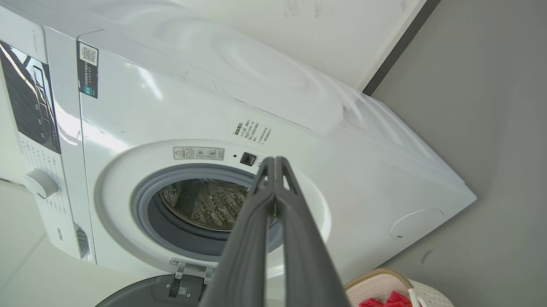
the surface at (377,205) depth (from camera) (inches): 16
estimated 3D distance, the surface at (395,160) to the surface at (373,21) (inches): 25
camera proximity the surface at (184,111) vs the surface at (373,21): surface at (184,111)
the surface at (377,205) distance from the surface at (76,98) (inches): 20
